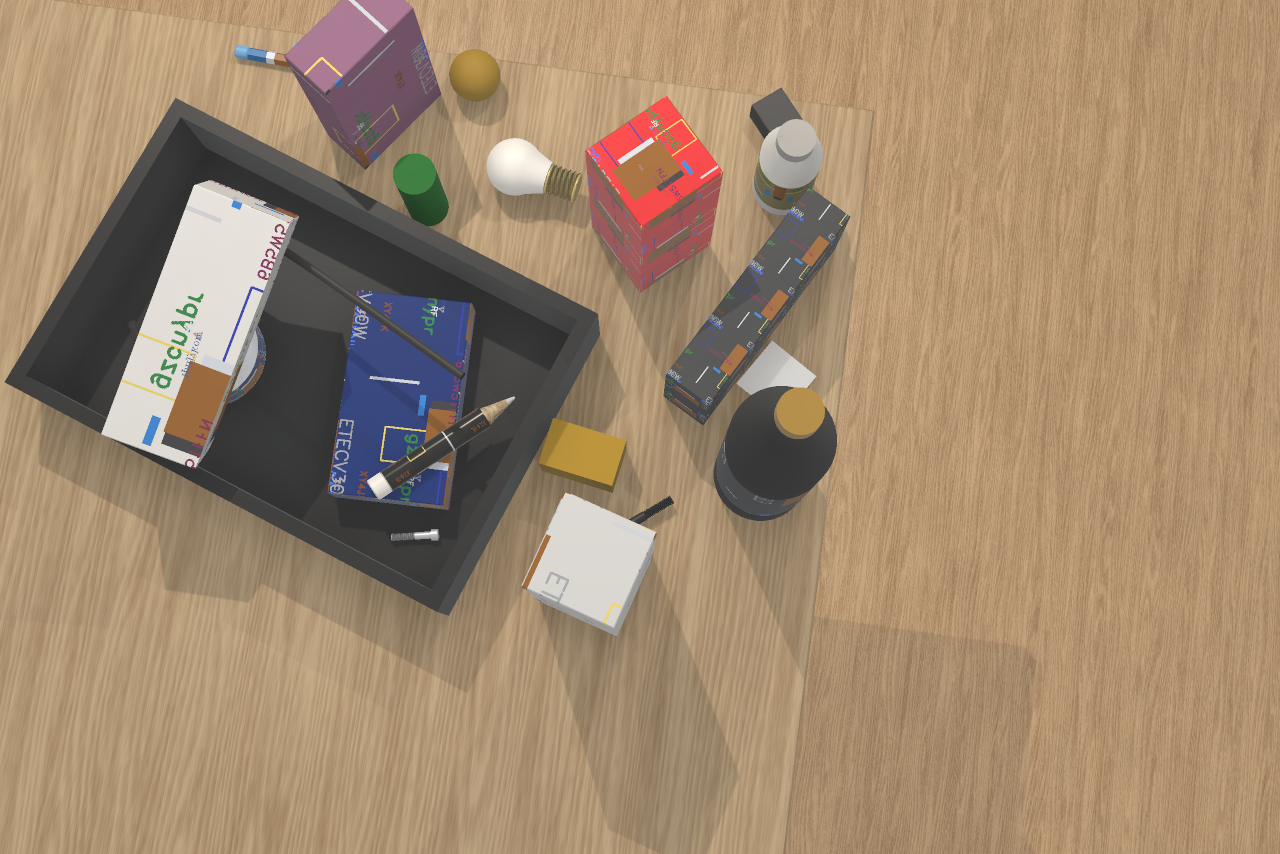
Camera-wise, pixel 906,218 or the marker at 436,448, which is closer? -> the marker at 436,448
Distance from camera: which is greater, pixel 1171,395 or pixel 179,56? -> pixel 1171,395
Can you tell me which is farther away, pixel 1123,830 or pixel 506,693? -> pixel 1123,830
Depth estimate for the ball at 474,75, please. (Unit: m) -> approximately 1.25 meters
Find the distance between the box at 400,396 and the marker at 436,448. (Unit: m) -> approximately 0.06 meters
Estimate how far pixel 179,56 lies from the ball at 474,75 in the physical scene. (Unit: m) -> approximately 0.26 meters
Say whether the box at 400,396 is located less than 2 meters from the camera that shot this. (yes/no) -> yes
